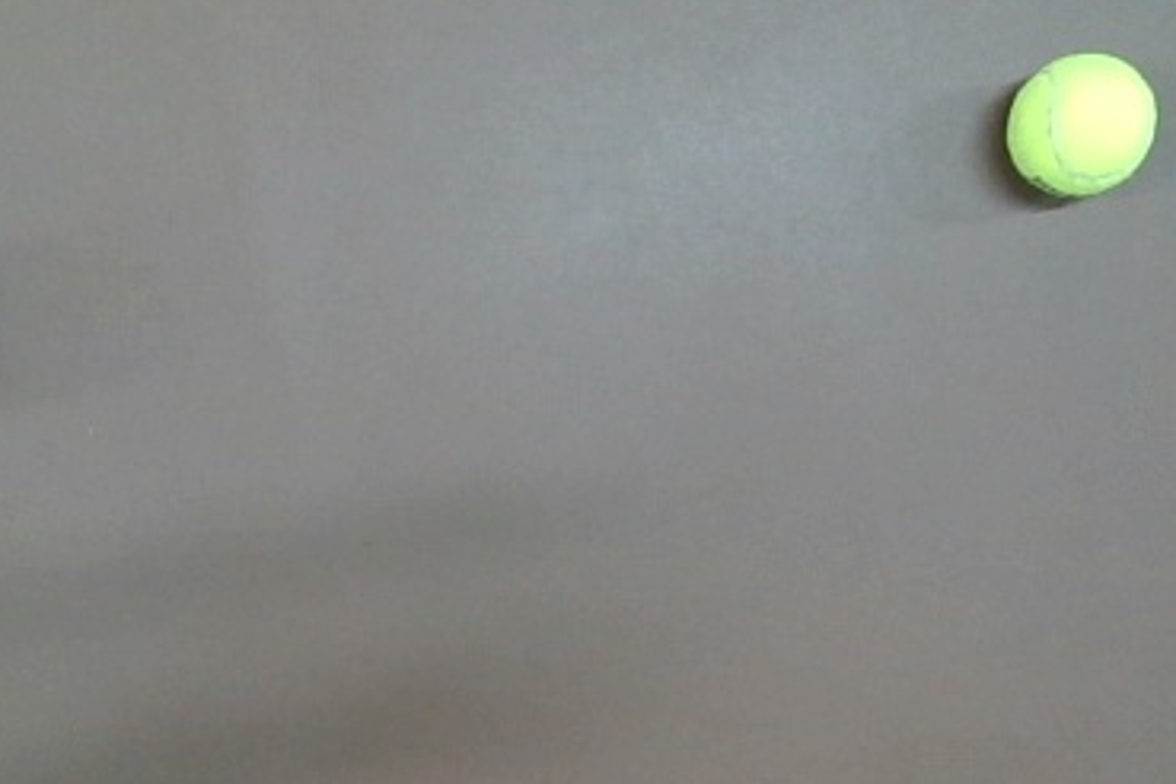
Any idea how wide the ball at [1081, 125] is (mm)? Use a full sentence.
The span of the ball at [1081, 125] from edge to edge is 65 millimeters.
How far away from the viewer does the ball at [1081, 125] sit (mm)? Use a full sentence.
Measured from the camera, the ball at [1081, 125] is 566 millimeters away.
